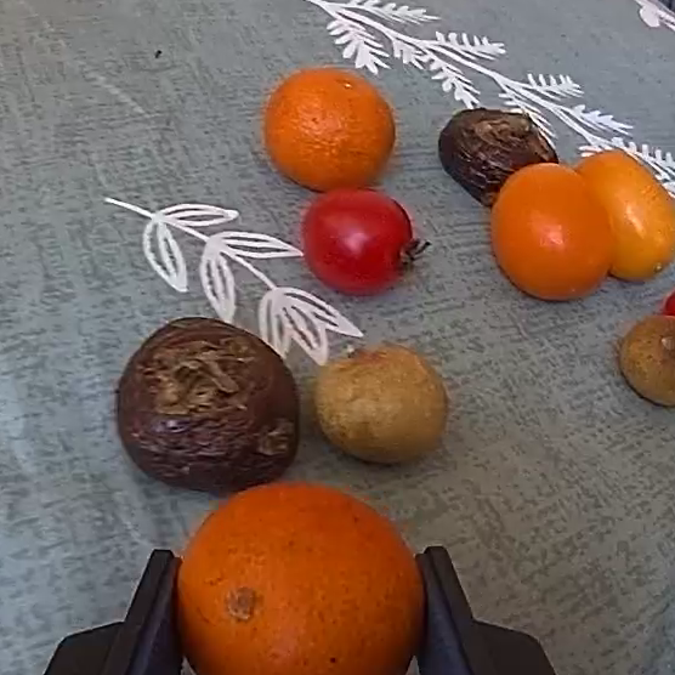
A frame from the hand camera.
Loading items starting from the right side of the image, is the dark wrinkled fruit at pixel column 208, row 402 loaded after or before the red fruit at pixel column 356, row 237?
after

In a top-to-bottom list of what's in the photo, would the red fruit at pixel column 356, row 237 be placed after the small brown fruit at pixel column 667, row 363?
no

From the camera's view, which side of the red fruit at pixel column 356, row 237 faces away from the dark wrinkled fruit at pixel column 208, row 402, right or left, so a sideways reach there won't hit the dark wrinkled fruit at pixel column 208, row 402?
right

